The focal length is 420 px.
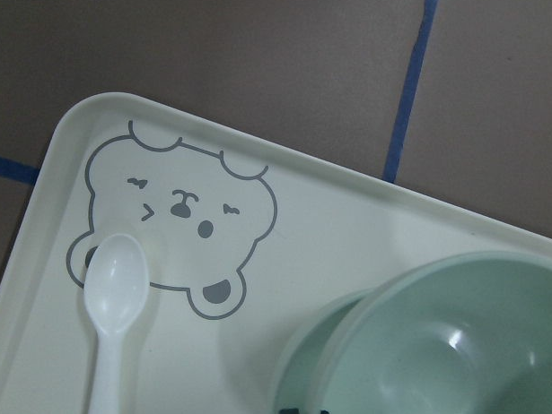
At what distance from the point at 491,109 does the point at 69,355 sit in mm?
320

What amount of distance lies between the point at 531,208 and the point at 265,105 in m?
0.213

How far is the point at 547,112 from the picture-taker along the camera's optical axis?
1.049ft

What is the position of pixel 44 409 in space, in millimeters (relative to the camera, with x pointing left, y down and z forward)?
(123, 108, 219)

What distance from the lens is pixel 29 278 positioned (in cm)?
22.1

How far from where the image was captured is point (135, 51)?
0.246m

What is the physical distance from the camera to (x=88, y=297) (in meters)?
0.222

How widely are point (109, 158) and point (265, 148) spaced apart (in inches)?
3.53

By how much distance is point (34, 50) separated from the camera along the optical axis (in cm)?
23.2

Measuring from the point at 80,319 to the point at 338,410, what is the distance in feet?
0.473

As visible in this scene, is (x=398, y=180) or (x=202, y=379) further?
(x=398, y=180)

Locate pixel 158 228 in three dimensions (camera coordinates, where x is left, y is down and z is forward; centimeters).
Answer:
(6.8, 1.3, 24.0)

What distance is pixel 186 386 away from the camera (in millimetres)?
238

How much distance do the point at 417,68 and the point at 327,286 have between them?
0.538 feet

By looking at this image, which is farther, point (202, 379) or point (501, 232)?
point (501, 232)

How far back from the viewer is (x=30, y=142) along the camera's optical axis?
0.229m

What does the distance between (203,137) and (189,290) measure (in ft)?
0.298

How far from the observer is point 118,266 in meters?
0.227

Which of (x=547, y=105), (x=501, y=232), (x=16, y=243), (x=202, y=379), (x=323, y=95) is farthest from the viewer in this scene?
(x=547, y=105)

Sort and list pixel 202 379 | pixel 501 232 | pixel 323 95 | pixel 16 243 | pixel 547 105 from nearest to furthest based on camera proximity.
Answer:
1. pixel 16 243
2. pixel 202 379
3. pixel 323 95
4. pixel 501 232
5. pixel 547 105

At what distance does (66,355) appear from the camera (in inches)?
8.82

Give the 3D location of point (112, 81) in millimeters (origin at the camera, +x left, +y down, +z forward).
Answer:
(94, -73, 241)
